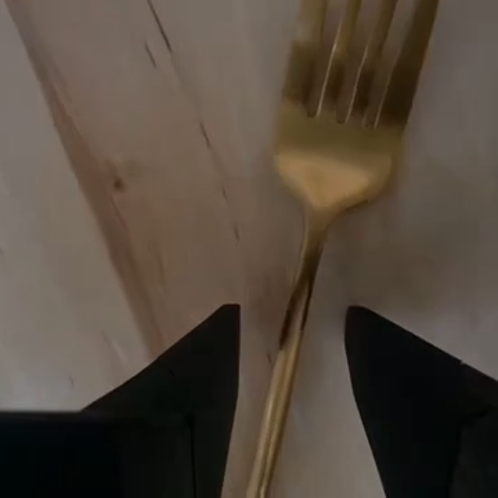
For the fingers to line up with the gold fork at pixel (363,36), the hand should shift 1.1 centimetres to the right.
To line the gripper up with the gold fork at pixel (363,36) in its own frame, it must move 6.6 centimetres up.
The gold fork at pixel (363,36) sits 9.2 centimetres from the camera.
